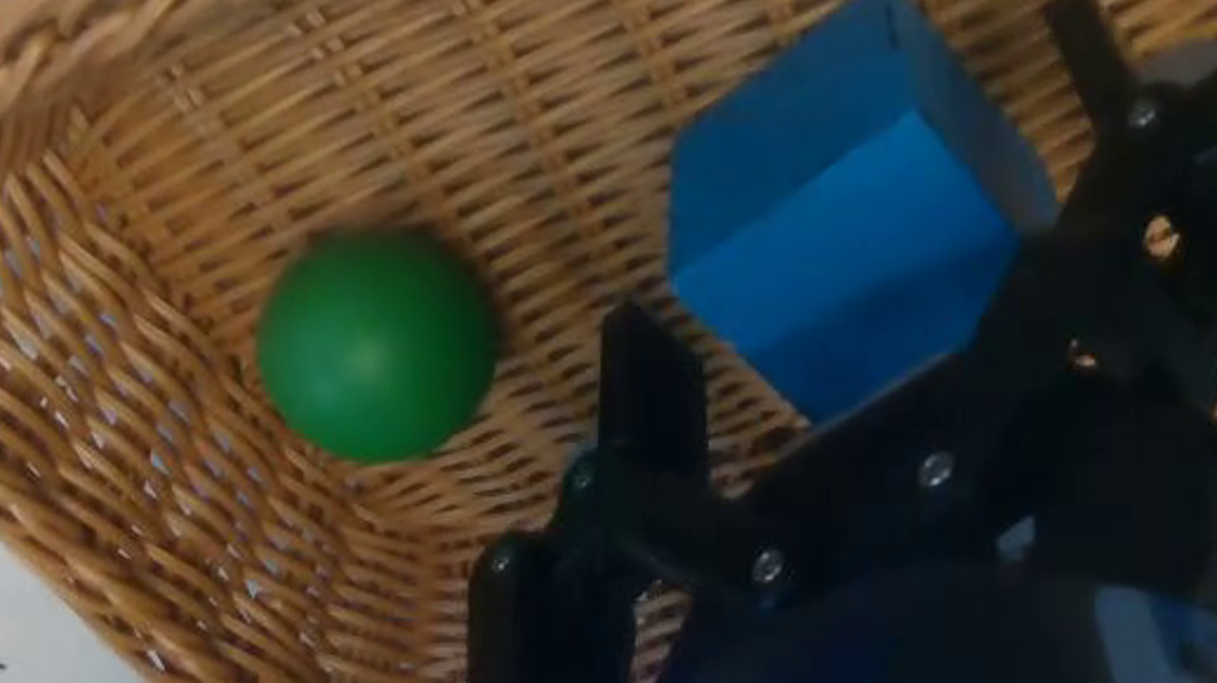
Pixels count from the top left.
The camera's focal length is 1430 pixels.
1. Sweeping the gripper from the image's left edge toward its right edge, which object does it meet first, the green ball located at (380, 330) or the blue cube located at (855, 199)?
the green ball
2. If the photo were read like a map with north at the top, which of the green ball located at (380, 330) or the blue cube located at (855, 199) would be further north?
the blue cube
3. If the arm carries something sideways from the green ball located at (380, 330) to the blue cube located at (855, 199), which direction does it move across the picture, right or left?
right
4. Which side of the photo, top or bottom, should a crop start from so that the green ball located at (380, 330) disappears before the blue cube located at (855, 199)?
bottom
